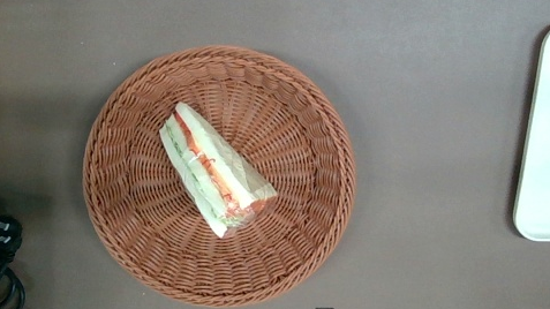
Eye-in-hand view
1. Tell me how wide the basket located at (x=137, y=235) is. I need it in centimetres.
29.1 cm
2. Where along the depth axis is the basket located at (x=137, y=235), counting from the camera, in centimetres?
52.1 cm
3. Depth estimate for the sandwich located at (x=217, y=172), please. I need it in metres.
0.430 m
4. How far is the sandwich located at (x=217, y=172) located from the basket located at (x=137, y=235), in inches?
6.2 in
